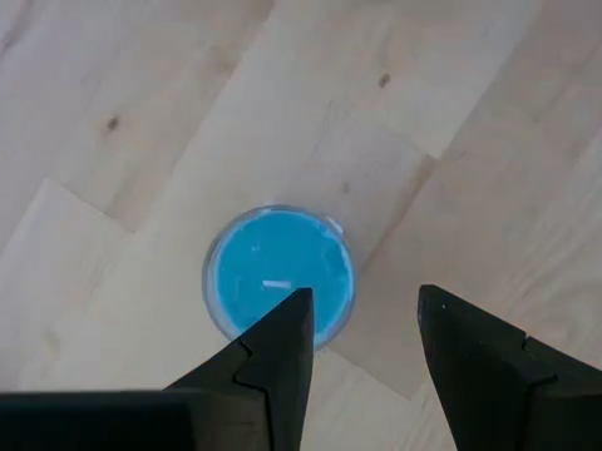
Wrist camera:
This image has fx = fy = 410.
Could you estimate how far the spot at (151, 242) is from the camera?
18.0 centimeters

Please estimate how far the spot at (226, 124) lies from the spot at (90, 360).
12.0 centimeters

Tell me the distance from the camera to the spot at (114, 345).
18.3 centimeters

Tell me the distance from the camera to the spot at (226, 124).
17.4 centimeters

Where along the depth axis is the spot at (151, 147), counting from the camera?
17.8 centimeters

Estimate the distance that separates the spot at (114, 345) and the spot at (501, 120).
19.2 centimeters

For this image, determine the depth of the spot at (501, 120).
16.4 centimeters

